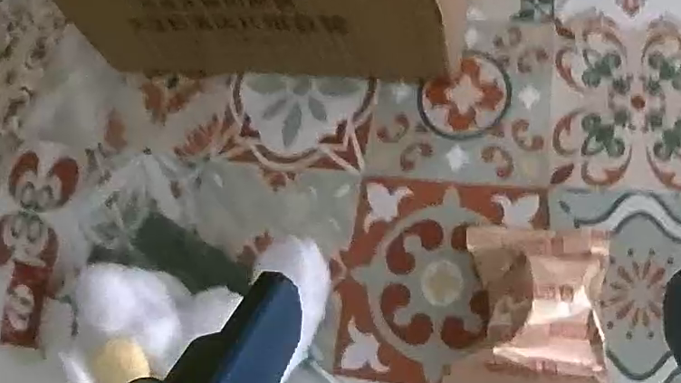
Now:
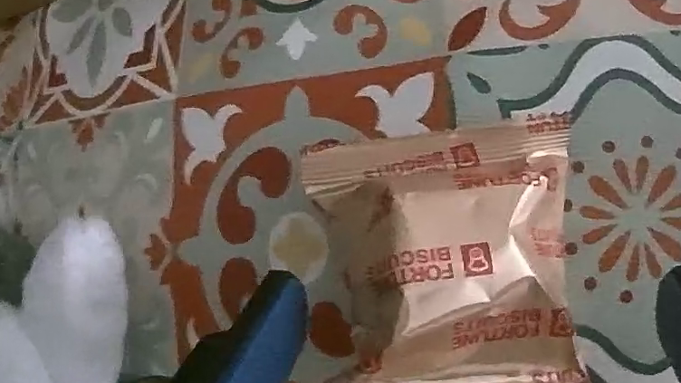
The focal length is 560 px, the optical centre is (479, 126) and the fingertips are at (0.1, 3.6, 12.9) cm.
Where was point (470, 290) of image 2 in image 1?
[561, 308]
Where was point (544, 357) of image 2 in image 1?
[587, 355]
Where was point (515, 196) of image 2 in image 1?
[585, 267]
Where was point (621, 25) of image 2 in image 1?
[647, 186]
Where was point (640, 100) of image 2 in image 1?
[651, 230]
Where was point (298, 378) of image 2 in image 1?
[427, 359]
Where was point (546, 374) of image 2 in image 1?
[588, 363]
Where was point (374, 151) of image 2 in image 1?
[508, 233]
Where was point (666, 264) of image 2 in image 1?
[654, 319]
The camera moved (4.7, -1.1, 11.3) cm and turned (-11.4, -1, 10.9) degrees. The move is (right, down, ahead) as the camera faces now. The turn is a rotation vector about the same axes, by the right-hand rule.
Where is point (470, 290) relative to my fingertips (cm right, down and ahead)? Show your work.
Same point in image 1: (561, 308)
Lens distortion: too large to triangulate
Estimated depth ~ 10.6 cm
Right of the camera = (x - centre x) * depth / focal length = (470 - 479) * 10.6 / 560 = -0.2 cm
Down from the camera = (y - centre y) * depth / focal length = (290 - 126) * 10.6 / 560 = 3.1 cm
From the fingertips = (right, down, depth) - fingertips = (-0.2, 3.1, 10.6) - (0.1, 3.6, 12.9) = (-0.3, -0.5, -2.3) cm
Would the fingertips close on that exact spot? maybe
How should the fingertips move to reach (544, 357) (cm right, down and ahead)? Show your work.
Same point in image 1: (587, 355)
Lens distortion: too large to triangulate
Estimated depth ~ 11.1 cm
Right of the camera ~ 1.4 cm
Down from the camera ~ 4.9 cm
From the fingertips = (right, down, depth) - fingertips = (1.4, 4.9, 11.1) - (0.1, 3.6, 12.9) = (1.3, 1.3, -1.8) cm
Would the fingertips close on that exact spot? yes
